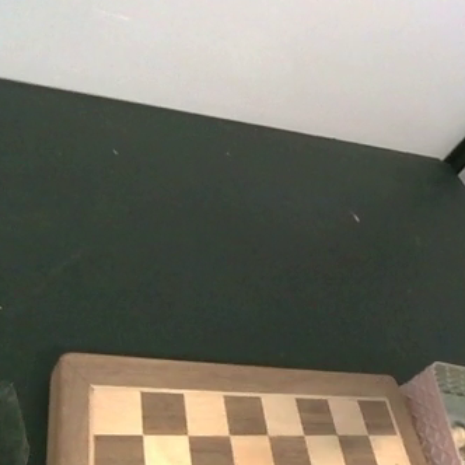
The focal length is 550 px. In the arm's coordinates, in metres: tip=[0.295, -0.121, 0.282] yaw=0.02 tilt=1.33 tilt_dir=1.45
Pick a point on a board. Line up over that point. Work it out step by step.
Board: pixel (185, 462)
Going straight down, the gripper lands: below the picture
Gap right in the picture ≈ 0.067 m
Gap up in the picture ≈ 0.112 m
Picture right, in the arm's axes = (cos(yaw), sin(yaw)) = (cos(0.02), sin(0.02)) = (1.000, 0.020)
Picture up, in the arm's axes = (-sin(yaw), cos(yaw)) = (-0.020, 1.000)
Move = gap right * picture right + gap up * picture up = 0.067 * (1.000, 0.020) + 0.112 * (-0.020, 1.000) = (0.065, 0.113) m
Goal = tip + move = (0.295, -0.121) + (0.065, 0.113) = (0.360, -0.008) m
Distance to move = sqrt(0.065^2 + 0.113^2) = 0.130 m
Lined up already (within 0.02 m)? 0.130 >= 0.02, so no
